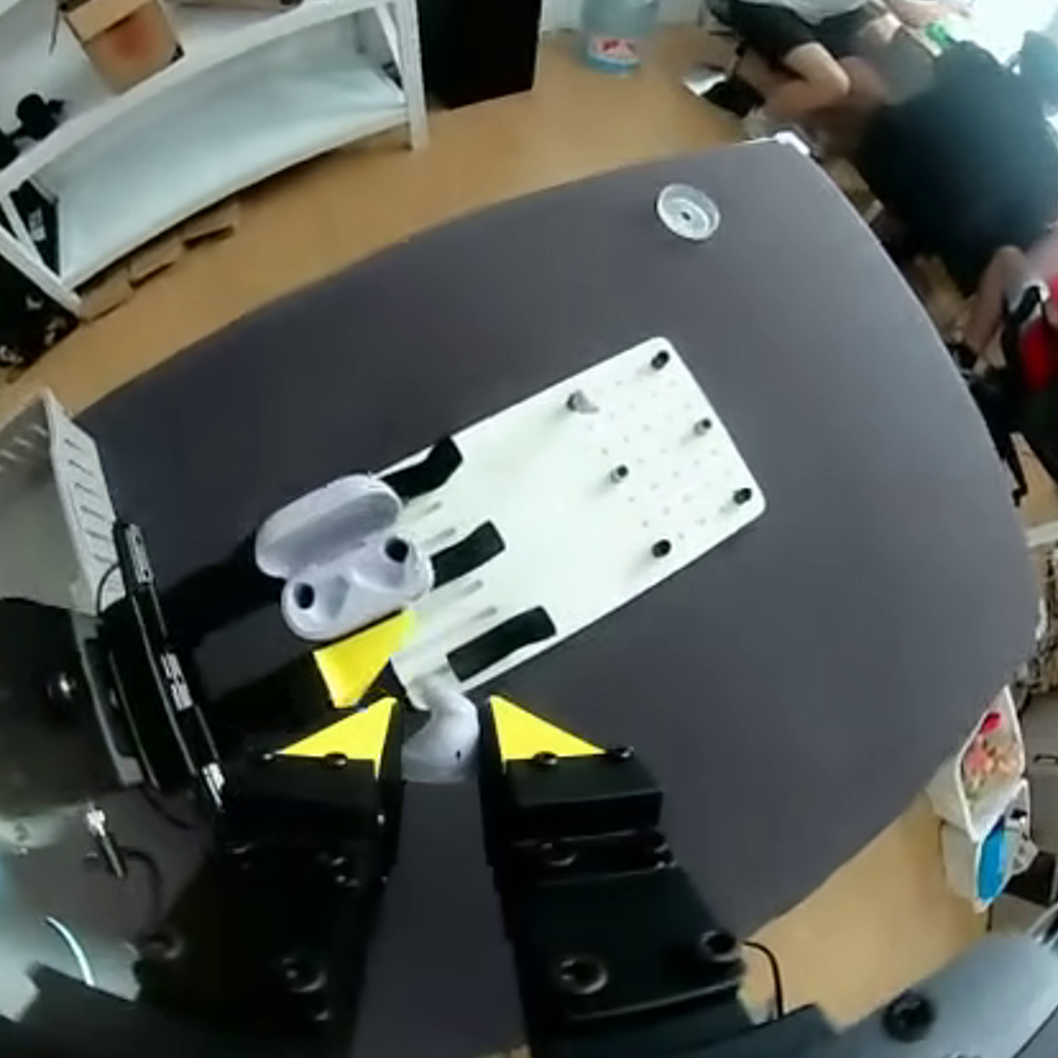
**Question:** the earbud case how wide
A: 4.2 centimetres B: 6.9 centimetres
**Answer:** A

